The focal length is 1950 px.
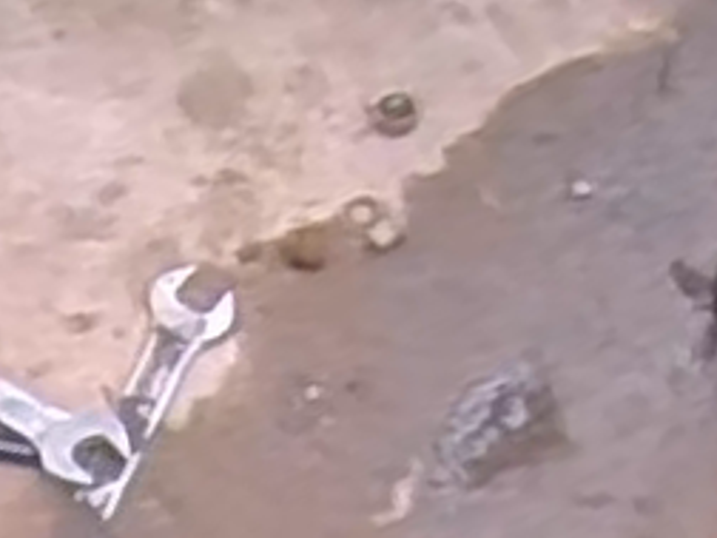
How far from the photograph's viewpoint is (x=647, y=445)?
74.6 centimetres

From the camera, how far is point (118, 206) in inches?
30.86

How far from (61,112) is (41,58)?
0.098 feet

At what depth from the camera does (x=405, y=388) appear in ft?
2.478

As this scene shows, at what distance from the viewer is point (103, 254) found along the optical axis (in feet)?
2.539

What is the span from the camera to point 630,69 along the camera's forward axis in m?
0.831

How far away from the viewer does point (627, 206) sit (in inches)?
31.34

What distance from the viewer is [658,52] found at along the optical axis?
83.6 cm

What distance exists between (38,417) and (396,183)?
178mm

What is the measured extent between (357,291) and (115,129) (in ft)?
0.403

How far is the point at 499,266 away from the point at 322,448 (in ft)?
0.349

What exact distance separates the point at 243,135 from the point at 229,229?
48 mm

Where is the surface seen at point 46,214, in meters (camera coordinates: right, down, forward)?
(-0.126, -0.022, 0.780)

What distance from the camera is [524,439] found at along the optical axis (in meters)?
0.744

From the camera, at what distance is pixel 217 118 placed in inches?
31.93

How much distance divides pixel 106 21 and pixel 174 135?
0.213ft

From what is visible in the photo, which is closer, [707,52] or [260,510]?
[260,510]

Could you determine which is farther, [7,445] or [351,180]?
[351,180]

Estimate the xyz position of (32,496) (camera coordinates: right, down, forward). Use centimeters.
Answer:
(-12.1, 8.5, 71.9)

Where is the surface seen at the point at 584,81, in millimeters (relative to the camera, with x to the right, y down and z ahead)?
(95, -79, 828)
